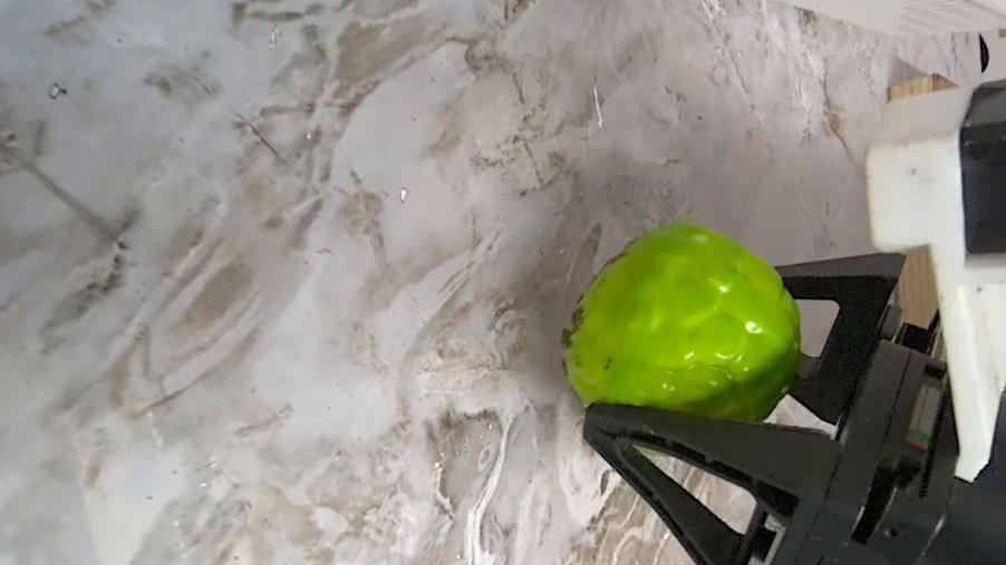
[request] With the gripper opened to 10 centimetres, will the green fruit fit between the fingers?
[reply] Yes
